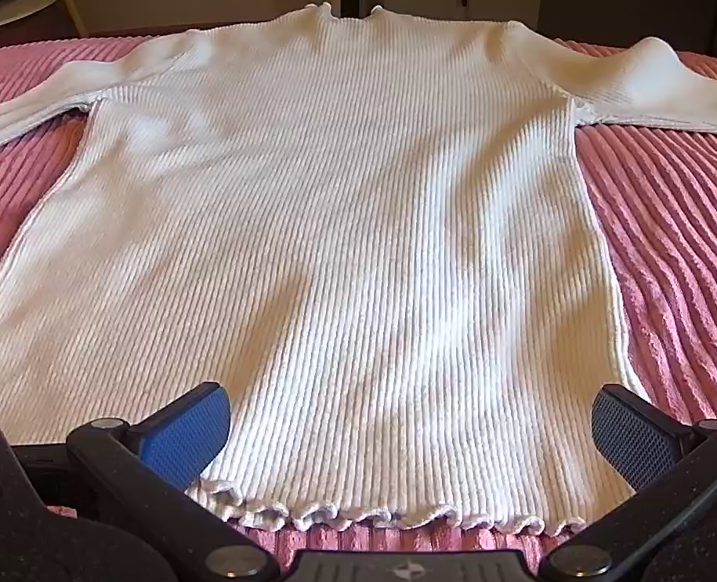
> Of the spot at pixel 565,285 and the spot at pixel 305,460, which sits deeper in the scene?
The spot at pixel 565,285
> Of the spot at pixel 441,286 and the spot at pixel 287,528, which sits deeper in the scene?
The spot at pixel 441,286
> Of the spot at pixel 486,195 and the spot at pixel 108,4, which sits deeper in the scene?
The spot at pixel 108,4
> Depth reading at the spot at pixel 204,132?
About 427 mm
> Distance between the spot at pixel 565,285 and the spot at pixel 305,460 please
About 171 mm
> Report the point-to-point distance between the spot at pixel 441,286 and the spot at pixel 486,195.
About 85 mm
